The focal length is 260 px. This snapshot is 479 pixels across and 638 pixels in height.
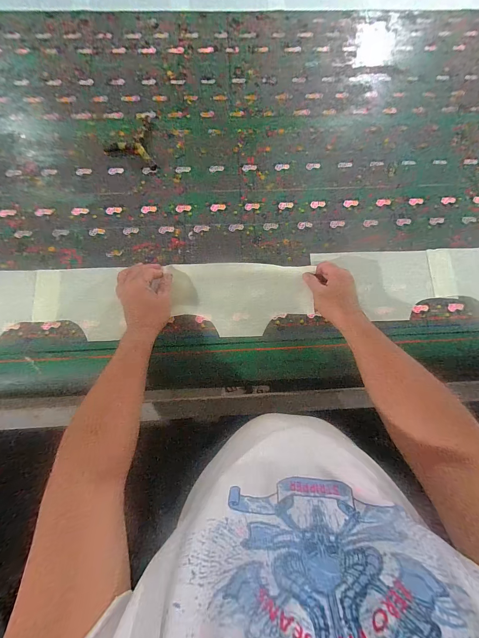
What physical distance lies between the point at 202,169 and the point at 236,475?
2.038 ft

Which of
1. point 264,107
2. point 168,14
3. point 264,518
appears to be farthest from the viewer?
point 168,14

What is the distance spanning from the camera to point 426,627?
172mm

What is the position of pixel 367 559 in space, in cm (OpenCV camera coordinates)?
(10.7, 20.0, 21.6)

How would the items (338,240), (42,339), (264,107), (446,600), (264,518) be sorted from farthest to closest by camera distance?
(264,107) > (338,240) > (42,339) > (264,518) > (446,600)

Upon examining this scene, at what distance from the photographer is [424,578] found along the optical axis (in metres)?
0.197

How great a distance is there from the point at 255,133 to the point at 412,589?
78.7 centimetres

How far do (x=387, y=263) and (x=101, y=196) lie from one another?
2.151ft

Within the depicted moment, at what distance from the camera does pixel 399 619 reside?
17.5 centimetres

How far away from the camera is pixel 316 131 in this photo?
64.1 cm

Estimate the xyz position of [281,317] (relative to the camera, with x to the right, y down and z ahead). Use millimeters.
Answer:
(87, -4, 537)

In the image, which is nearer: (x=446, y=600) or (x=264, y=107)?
(x=446, y=600)

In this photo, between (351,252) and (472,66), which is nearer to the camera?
(351,252)

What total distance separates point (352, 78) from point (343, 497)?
36.89 inches

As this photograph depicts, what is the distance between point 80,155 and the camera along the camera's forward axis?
2.001 ft

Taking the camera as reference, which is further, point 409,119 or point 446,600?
point 409,119

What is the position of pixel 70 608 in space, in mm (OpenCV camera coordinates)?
(-135, 231, 208)

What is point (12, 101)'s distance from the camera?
0.643 meters

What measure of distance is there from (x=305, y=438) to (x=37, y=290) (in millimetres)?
577

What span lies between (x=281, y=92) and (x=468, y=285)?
63.8cm

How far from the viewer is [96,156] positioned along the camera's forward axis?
60.6 centimetres

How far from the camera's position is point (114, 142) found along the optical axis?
0.609 m

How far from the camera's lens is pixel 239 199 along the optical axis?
1.943 ft
